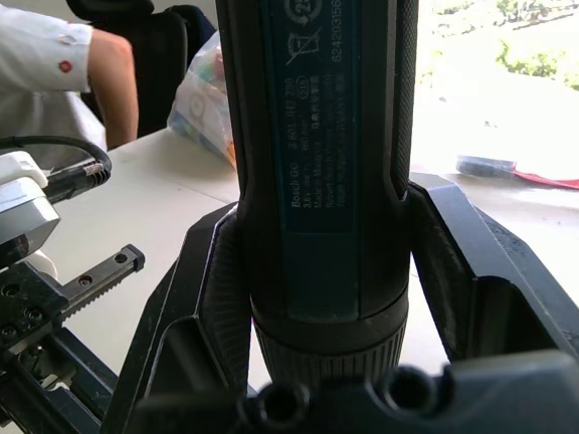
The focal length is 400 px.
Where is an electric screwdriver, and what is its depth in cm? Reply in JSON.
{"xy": [319, 24], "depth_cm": 6.0}
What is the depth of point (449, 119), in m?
0.408
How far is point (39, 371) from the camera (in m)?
0.132
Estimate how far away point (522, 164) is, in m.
0.355
